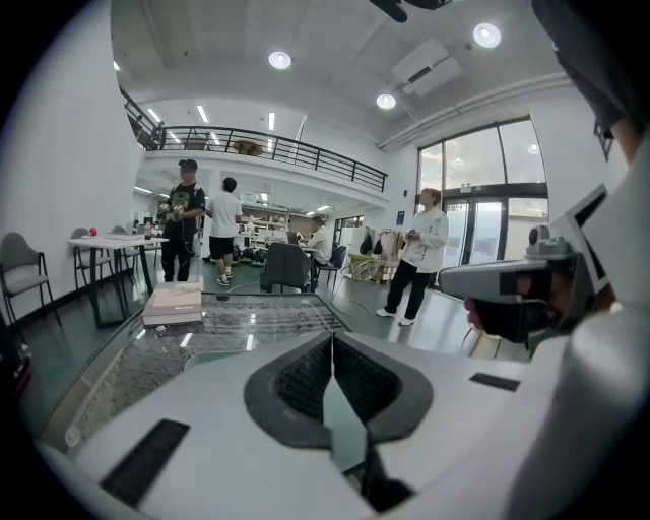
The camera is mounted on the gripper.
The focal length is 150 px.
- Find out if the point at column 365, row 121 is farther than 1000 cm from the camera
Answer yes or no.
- no
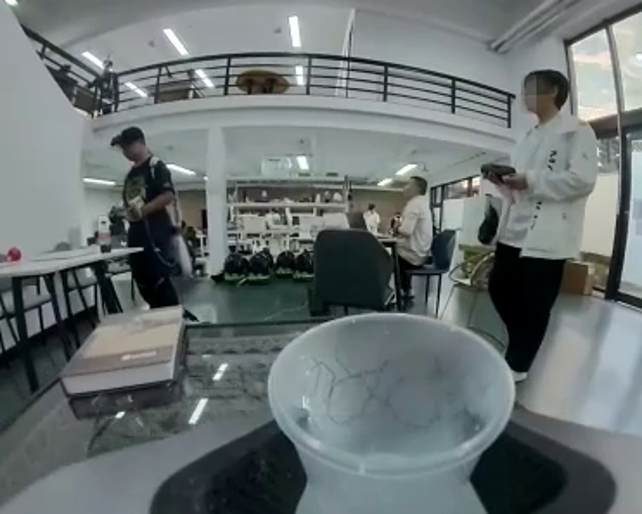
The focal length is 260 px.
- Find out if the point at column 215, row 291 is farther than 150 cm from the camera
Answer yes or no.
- yes
